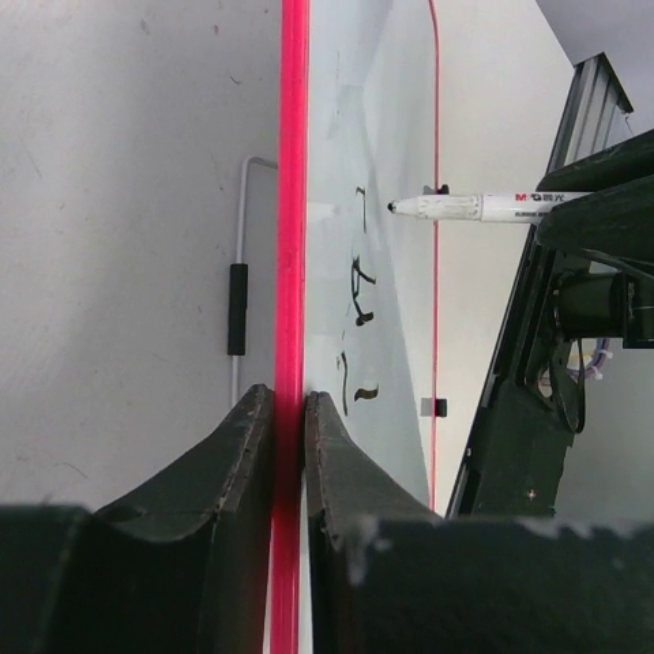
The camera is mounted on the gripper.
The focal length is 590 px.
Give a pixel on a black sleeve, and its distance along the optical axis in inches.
(237, 293), 13 inches
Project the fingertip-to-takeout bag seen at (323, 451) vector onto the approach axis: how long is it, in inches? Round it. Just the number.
can't see any takeout bag
